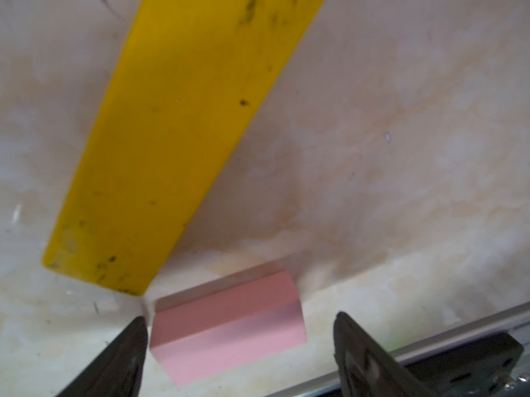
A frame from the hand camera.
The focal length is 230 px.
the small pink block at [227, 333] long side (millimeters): 61
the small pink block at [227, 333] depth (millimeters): 92
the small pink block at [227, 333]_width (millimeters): 31
